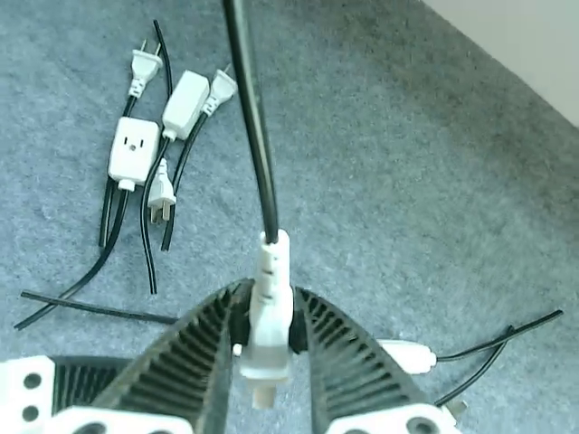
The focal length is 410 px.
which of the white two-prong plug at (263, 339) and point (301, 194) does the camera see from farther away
Point (301, 194)
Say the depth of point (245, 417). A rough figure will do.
Approx. 30 centimeters
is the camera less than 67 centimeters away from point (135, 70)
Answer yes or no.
Yes
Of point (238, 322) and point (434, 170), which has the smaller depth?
Point (238, 322)
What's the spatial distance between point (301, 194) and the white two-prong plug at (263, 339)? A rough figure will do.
Approx. 24 centimeters
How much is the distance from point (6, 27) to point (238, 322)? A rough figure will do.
Approx. 38 centimeters
